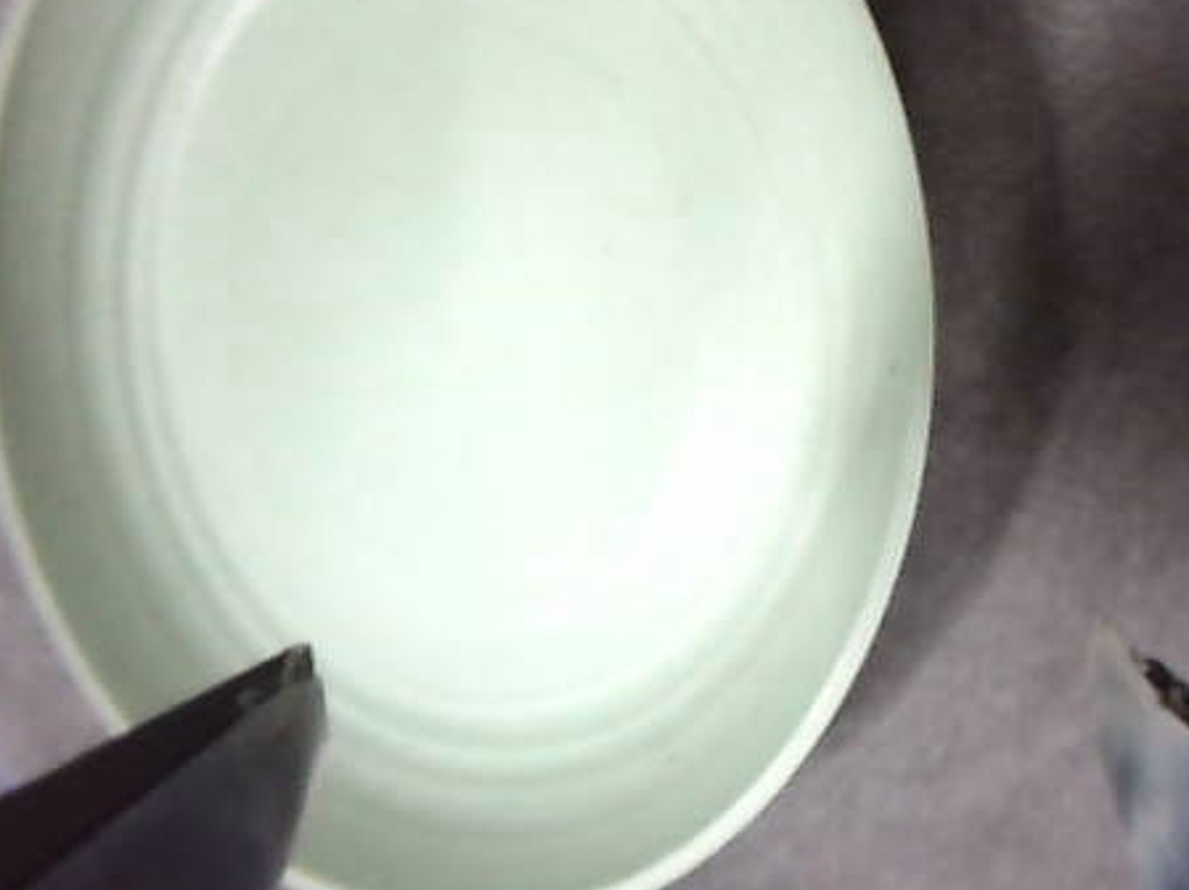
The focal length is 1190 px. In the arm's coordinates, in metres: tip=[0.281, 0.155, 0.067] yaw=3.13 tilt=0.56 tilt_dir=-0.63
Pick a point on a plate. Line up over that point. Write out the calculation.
Plate: at (459, 345)
Where the gripper would land: (842, 615)
Gap right in the image ~ -0.078 m
Gap up in the image ~ 0.039 m
Image right, in the arm's axes = (cos(yaw), sin(yaw)) = (cos(3.13), sin(3.13)) = (-1.000, 0.012)
Image up, in the arm's axes = (-sin(yaw), cos(yaw)) = (-0.012, -1.000)
Move = gap right * image right + gap up * image up = -0.078 * (-1.000, 0.012) + 0.039 * (-0.012, -1.000) = (0.078, -0.040) m
Target = tip + move = (0.281, 0.155) + (0.078, -0.040) = (0.359, 0.115) m
Distance to move = sqrt(0.078**2 + (-0.040)**2) = 0.088 m
Already lined up (within 0.02 m)? 0.088 >= 0.02, so no
